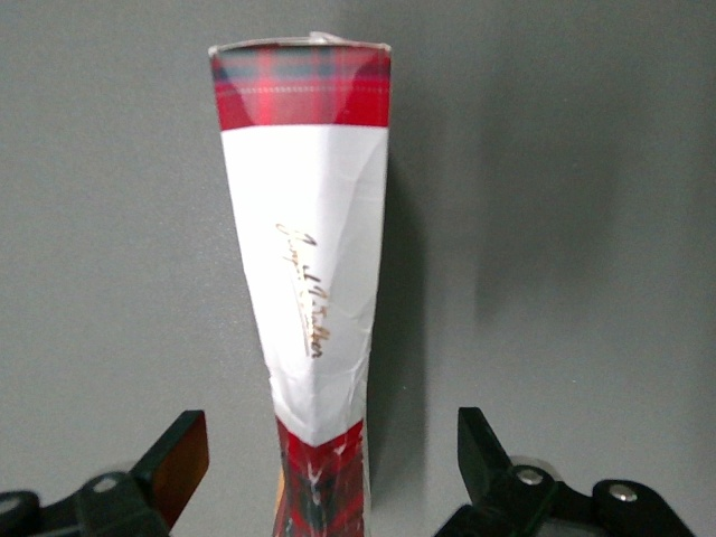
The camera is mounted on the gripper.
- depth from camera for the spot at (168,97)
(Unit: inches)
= 7.5
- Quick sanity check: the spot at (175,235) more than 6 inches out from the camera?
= yes
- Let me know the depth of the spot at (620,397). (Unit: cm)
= 21.9
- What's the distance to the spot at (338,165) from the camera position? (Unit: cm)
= 9.1
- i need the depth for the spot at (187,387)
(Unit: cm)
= 22.1
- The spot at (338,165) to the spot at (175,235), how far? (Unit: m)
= 0.141
